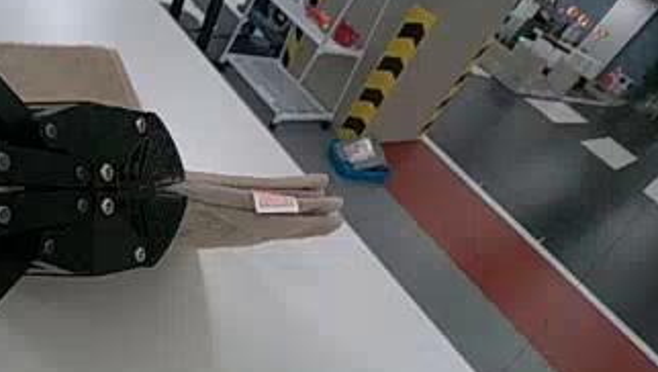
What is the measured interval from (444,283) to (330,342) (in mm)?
1687

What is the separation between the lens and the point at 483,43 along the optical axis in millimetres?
2620

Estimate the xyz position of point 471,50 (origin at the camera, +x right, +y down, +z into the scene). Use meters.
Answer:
(0.831, -0.795, 2.577)

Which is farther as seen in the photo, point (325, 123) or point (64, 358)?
point (325, 123)

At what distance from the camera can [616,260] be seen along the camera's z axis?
3.131m

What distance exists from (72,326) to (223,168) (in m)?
0.220

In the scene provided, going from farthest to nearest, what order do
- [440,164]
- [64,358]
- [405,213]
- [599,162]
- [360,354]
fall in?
[599,162]
[440,164]
[405,213]
[360,354]
[64,358]

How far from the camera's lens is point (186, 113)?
504 mm

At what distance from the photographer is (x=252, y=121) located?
0.554 m

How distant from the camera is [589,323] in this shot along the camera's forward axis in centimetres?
225.0

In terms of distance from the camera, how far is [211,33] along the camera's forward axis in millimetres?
2428

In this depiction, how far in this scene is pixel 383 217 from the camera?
83.01 inches

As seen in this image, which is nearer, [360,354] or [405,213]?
[360,354]

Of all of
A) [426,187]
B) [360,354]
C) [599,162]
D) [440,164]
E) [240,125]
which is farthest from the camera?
[599,162]

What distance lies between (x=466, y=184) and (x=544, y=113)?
387.0cm

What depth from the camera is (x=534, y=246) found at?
2.641m

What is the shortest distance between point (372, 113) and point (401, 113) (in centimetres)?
28.9

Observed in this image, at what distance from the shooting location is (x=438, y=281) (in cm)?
192.6

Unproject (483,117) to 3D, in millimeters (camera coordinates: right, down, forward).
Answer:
(1523, -676, 4354)

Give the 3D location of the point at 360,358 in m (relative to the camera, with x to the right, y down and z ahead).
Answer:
(0.026, 0.141, 0.361)

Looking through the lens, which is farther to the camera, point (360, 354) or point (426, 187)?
point (426, 187)

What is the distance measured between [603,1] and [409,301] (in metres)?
12.030

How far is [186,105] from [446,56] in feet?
7.164
